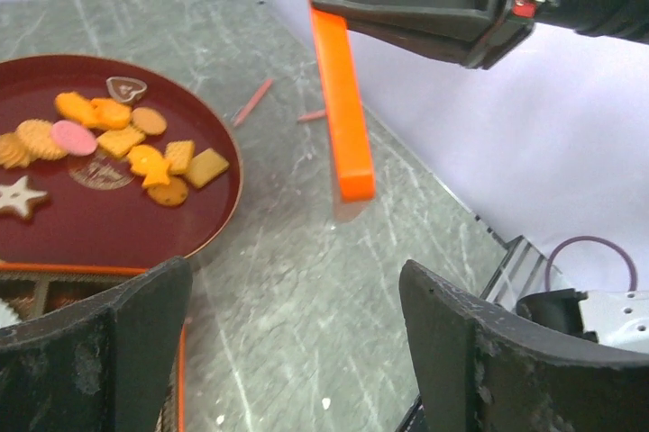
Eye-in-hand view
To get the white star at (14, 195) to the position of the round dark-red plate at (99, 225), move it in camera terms 65 millimeters right, 28 millimeters down and 28 millimeters forward.
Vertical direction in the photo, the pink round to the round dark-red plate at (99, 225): down.
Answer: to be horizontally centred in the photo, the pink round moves right.
